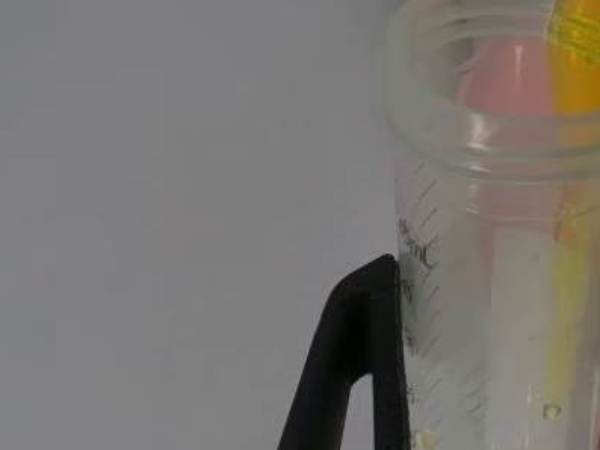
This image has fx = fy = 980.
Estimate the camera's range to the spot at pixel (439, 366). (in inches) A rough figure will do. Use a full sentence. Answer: Along the camera's viewing axis, the spot at pixel (439, 366) is 5 inches out.
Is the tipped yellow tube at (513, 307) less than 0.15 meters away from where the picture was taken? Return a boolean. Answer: true
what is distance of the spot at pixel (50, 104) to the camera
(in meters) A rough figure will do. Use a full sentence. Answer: Relative to the camera, the spot at pixel (50, 104) sits at a depth of 0.29 meters.
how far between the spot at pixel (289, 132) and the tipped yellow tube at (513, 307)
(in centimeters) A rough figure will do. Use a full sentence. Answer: The distance from the spot at pixel (289, 132) to the tipped yellow tube at (513, 307) is 23 centimeters.
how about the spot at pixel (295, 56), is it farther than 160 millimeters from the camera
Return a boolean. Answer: true
